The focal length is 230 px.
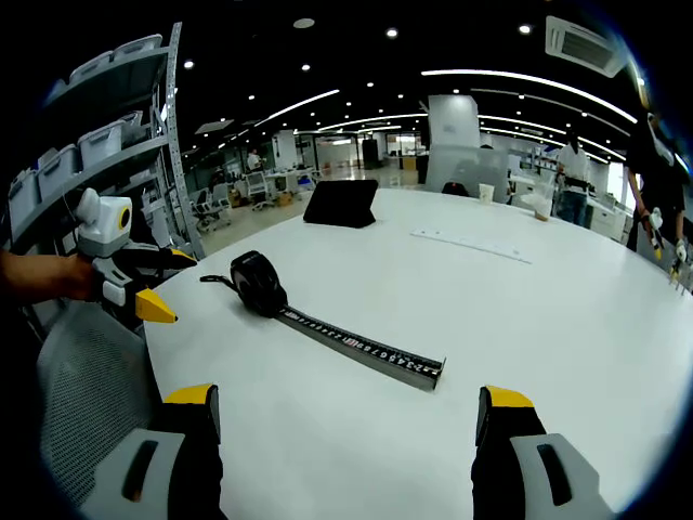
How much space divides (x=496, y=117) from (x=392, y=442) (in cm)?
670.6

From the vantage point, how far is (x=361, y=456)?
143 mm

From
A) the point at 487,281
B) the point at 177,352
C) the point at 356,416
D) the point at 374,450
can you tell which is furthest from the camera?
the point at 487,281

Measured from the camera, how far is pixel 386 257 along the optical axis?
0.431 m

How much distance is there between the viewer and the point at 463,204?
755 mm

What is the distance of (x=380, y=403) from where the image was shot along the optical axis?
0.186 meters

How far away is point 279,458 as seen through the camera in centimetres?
14.1

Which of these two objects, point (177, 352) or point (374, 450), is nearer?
point (374, 450)

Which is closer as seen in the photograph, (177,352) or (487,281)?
(177,352)

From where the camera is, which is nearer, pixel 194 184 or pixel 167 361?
pixel 167 361

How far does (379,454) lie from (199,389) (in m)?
0.143

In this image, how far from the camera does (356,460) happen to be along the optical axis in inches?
5.48

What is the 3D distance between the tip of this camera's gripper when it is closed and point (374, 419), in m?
0.081

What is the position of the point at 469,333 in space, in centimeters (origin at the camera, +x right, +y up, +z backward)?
(14.2, -6.9, -24.4)

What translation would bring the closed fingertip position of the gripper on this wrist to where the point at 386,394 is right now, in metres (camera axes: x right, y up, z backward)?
(0.029, -0.050, -0.068)

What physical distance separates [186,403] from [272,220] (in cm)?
358.0

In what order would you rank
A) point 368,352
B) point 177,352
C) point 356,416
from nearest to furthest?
point 356,416 < point 368,352 < point 177,352

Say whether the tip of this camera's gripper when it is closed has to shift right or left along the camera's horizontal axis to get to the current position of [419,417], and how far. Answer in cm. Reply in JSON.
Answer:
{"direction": "right", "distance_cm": 5.6}

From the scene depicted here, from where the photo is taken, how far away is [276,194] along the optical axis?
4.292 m

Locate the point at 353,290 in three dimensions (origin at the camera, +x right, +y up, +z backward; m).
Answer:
(0.004, -0.023, -0.346)

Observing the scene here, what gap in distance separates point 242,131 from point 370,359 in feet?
21.051

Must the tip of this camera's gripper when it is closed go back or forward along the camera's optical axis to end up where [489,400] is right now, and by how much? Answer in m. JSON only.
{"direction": "back", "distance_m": 0.045}

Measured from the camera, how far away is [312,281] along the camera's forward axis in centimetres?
38.3

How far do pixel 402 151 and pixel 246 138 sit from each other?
12.871 feet

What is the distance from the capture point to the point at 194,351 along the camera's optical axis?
0.257 metres

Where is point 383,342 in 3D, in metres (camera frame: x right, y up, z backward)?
(0.037, -0.076, -0.251)

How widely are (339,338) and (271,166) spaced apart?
228.67 inches
